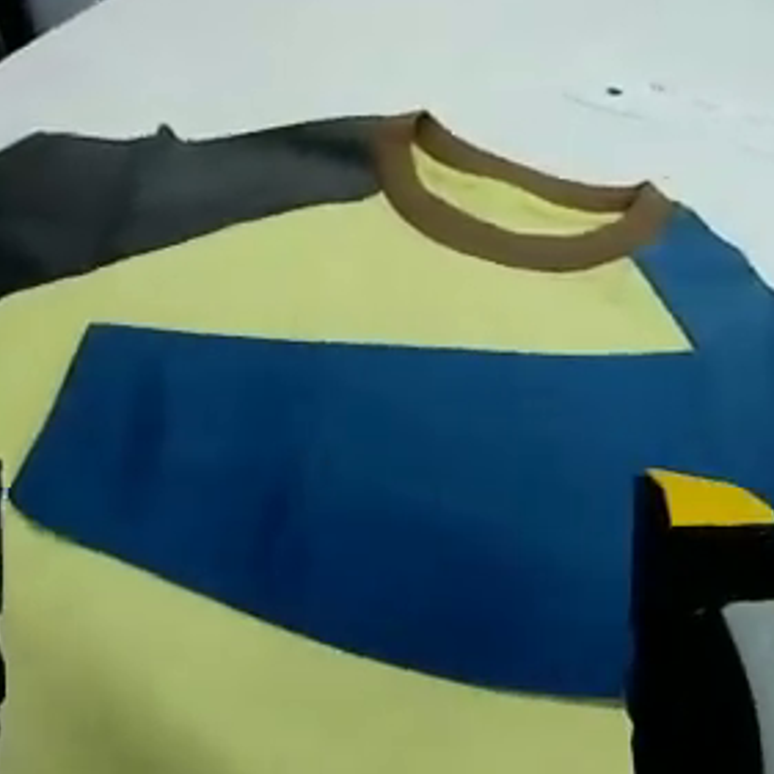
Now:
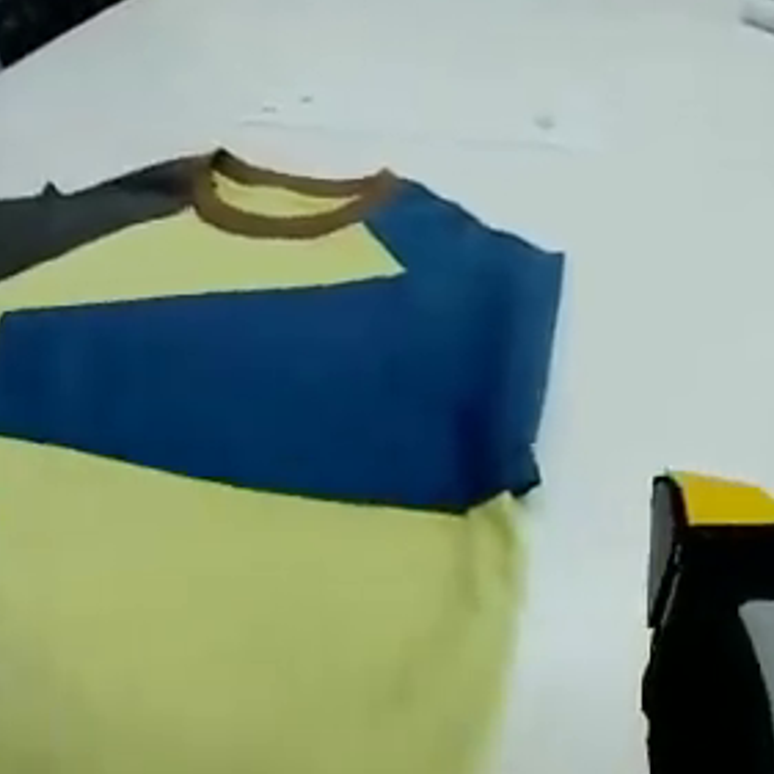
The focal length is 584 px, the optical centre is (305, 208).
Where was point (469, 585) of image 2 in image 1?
out of view
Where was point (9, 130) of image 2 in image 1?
[198, 53]
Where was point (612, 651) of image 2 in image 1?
out of view
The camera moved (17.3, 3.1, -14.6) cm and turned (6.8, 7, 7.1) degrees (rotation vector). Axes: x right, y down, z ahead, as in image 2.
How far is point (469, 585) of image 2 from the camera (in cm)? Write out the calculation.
In image 1: out of view, so can't triangulate
Estimated depth ≈ 16.9 cm
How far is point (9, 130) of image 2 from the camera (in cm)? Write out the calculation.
In image 1: (198, 53)
Lens distortion: too large to triangulate
Estimated depth ≈ 55.7 cm
